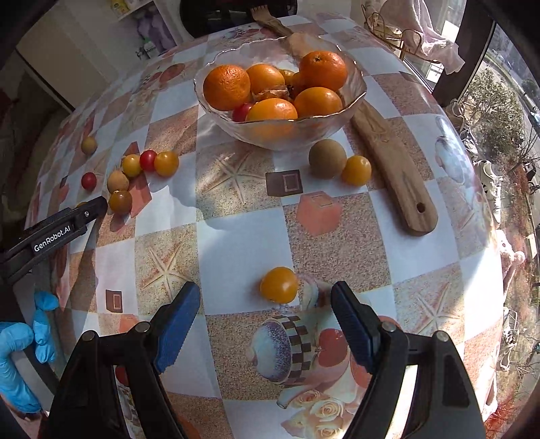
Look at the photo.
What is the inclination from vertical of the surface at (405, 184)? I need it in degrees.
88
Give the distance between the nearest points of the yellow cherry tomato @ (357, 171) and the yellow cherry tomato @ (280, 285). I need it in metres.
0.07
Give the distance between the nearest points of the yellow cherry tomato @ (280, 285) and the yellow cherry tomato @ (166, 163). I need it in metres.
0.11
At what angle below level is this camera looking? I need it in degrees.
71
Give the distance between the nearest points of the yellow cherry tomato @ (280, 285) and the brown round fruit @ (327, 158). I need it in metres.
0.06
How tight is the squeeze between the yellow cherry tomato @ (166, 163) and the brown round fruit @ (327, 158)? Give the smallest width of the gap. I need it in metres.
0.11
